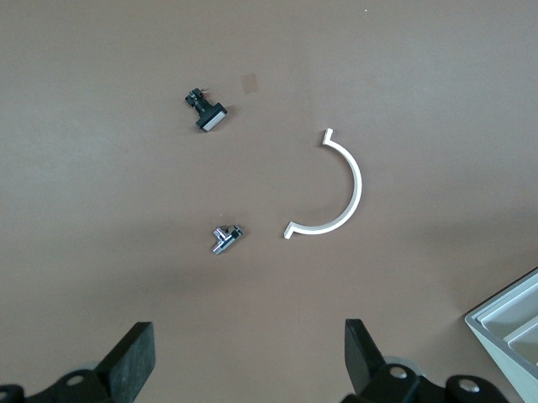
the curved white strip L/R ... right
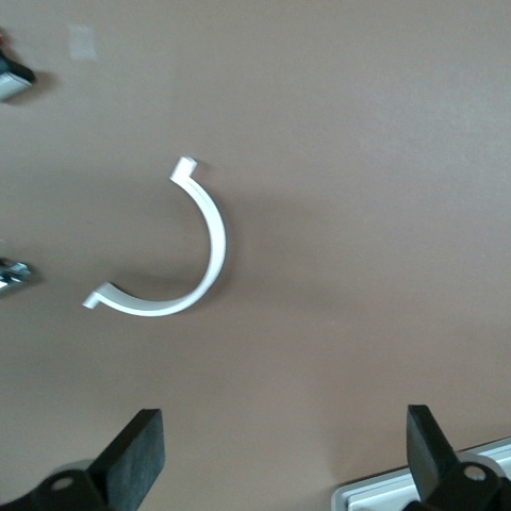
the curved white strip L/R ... left
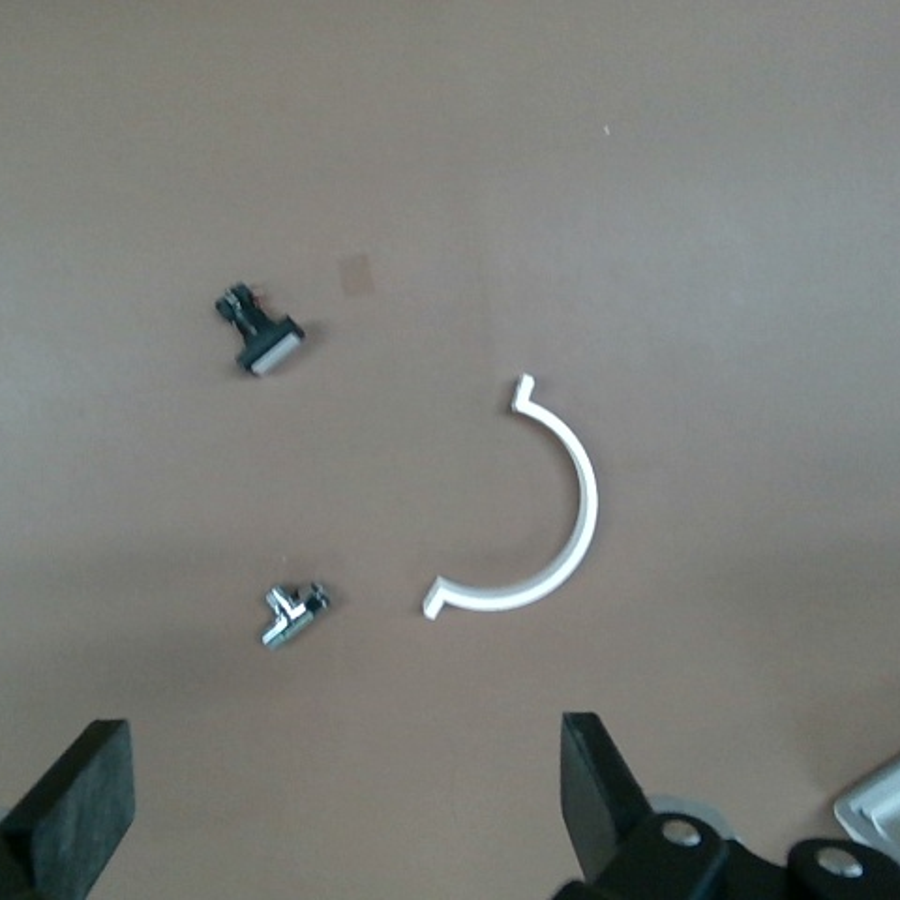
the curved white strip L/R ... right
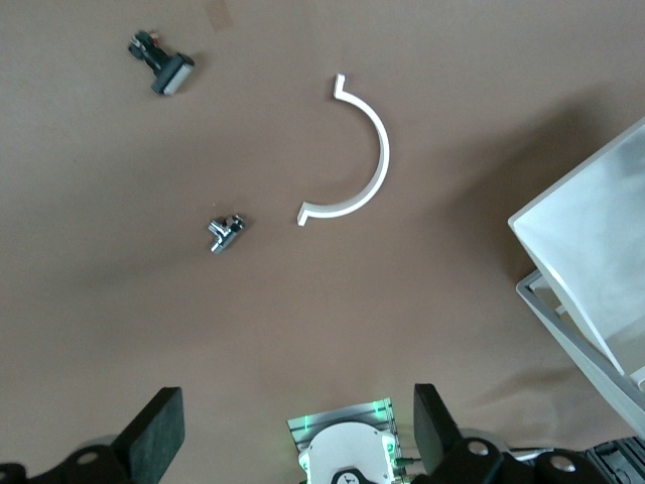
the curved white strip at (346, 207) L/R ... right
